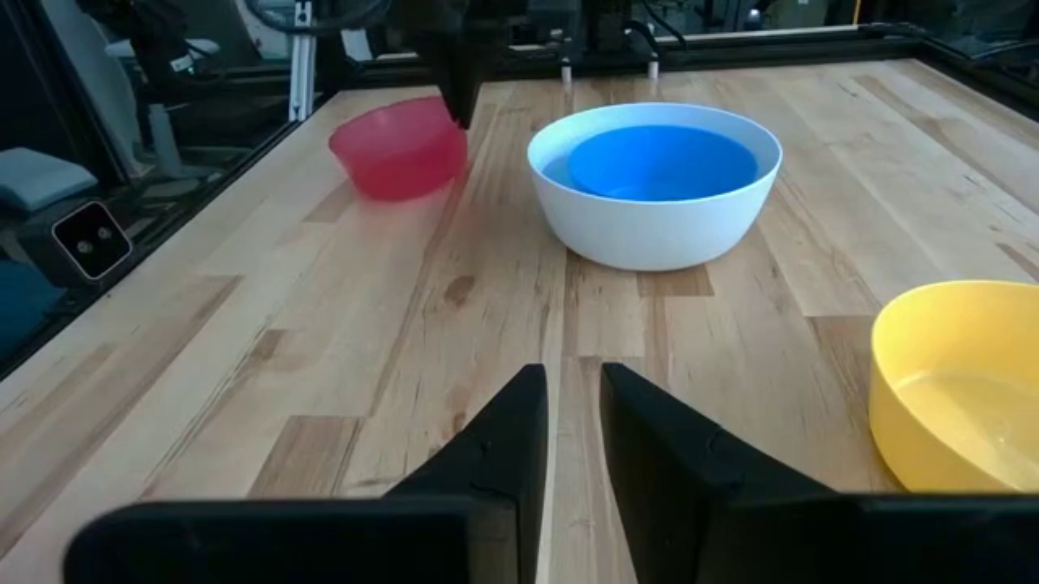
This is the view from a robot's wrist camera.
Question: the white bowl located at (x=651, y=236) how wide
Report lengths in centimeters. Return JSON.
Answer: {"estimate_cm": 13.8}

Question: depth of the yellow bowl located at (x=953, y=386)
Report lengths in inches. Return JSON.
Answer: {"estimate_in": 9.5}

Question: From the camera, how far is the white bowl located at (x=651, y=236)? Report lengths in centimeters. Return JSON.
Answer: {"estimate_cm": 30.2}

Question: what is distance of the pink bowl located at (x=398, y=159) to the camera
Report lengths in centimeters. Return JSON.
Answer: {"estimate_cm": 41.7}

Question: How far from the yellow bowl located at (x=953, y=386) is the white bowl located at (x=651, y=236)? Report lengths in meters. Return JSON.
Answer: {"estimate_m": 0.160}

